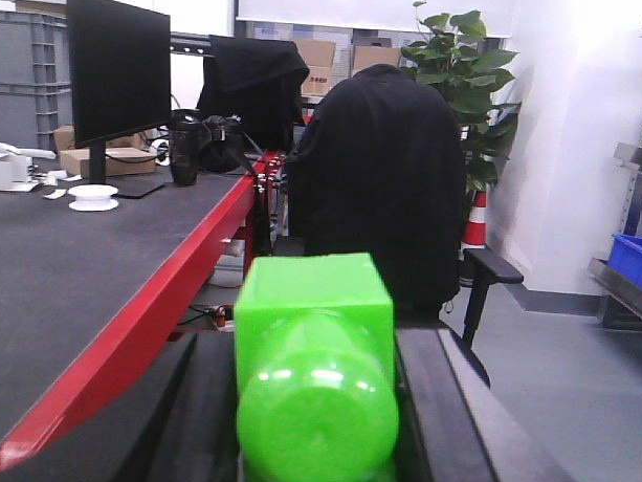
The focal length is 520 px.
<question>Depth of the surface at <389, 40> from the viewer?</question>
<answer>about 3.032 metres</answer>
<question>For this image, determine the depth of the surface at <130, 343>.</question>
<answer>about 0.674 metres</answer>
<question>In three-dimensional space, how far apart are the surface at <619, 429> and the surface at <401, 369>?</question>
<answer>about 2.067 metres</answer>
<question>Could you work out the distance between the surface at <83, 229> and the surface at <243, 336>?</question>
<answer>about 1.045 metres</answer>
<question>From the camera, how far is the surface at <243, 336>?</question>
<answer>about 0.091 metres</answer>
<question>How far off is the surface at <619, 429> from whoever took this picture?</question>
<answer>about 1.805 metres</answer>
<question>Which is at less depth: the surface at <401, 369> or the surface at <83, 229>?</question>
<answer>the surface at <401, 369></answer>
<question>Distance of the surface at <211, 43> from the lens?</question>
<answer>about 1.872 metres</answer>
